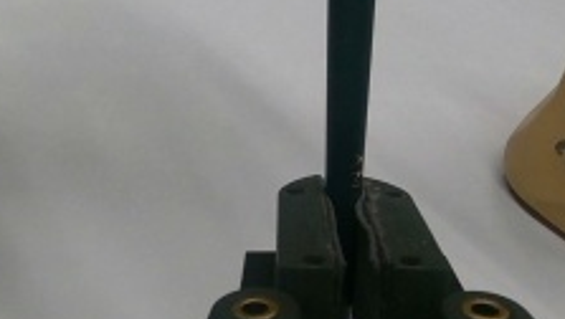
Query: Is the thin brush near column 350, row 62 more than 2 inches from where the picture was taken? Yes or no?
Result: Yes
Query: Depth to the spot at pixel column 193, row 36, please. Answer in a sentence.
Result: The picture puts the spot at pixel column 193, row 36 at a depth of 11.4 inches.
Query: Looking at this photo, what's the depth of the spot at pixel column 13, row 117? Answer in a sentence.
Result: Along the camera's viewing axis, the spot at pixel column 13, row 117 is 8.7 inches out.
Query: From this vantage point, how far off is the spot at pixel column 528, row 72? Answer in a sentence.
Result: In camera coordinates, the spot at pixel column 528, row 72 has a depth of 11.9 inches.
Query: Depth estimate for the spot at pixel column 424, row 120, please. Answer in a sentence.
Result: The depth of the spot at pixel column 424, row 120 is 10.0 inches.
Query: How far is the thin brush near column 350, row 62 located from the spot at pixel column 528, row 72? Answer in a sentence.
Result: Between the thin brush near column 350, row 62 and the spot at pixel column 528, row 72, the distance is 10.2 inches.
Query: What's the distance from my viewpoint to the spot at pixel column 267, row 21? Answer in a sentence.
Result: The distance between the lens and the spot at pixel column 267, row 21 is 12.3 inches.
Query: What distance separates the spot at pixel column 325, row 213 from the camera? Answer in a sentence.
Result: Measured from the camera, the spot at pixel column 325, row 213 is 3.3 inches away.
